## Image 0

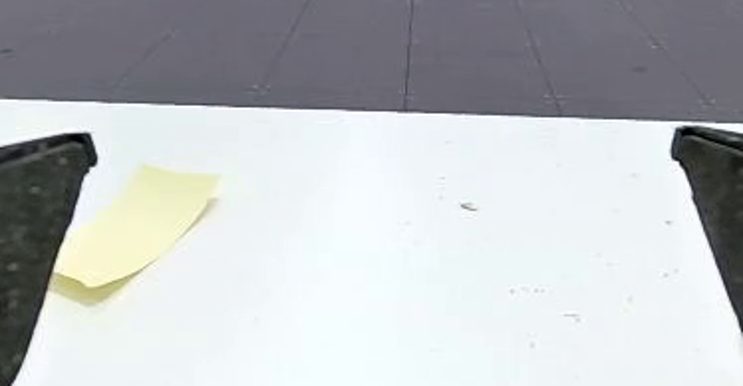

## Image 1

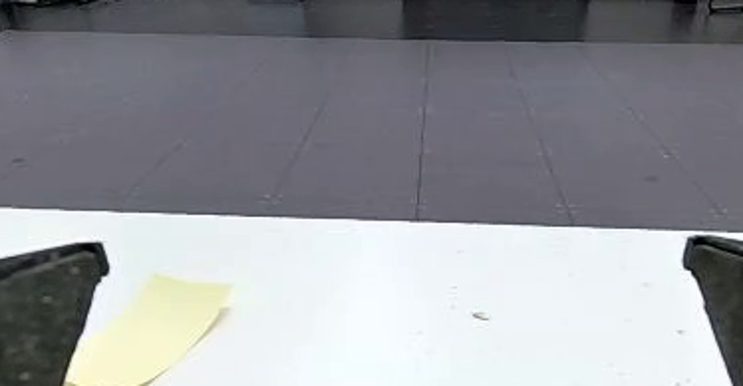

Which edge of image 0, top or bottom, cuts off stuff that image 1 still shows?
Top
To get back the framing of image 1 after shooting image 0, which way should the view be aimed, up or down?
Up
